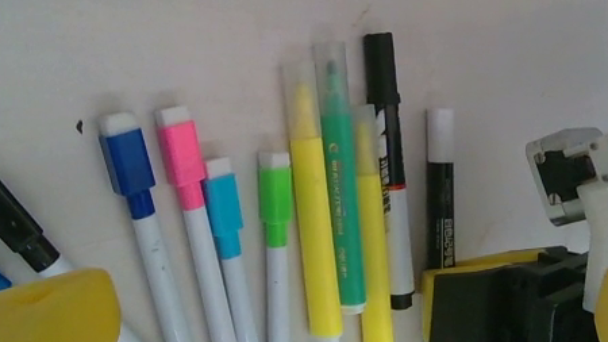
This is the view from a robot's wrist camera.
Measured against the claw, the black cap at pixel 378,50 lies right.
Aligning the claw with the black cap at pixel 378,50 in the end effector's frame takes 13 mm right and 26 mm down.
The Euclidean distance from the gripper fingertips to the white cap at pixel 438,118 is 223 mm.
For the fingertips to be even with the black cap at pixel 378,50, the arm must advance 190 mm.
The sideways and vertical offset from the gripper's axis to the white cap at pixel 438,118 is 50 mm right and 74 mm down.
